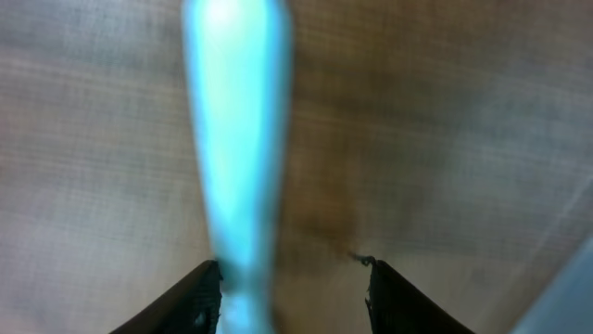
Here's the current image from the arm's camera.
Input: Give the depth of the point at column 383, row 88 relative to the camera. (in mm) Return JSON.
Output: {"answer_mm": 86}
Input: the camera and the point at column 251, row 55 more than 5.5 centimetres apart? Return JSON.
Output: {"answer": true}
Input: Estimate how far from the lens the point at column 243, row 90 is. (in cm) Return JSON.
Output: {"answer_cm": 8.2}
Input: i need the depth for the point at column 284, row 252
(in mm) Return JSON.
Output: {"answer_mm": 102}
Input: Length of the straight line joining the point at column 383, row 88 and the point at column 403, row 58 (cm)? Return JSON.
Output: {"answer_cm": 1.0}
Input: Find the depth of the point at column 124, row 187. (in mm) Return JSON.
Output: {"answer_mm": 89}
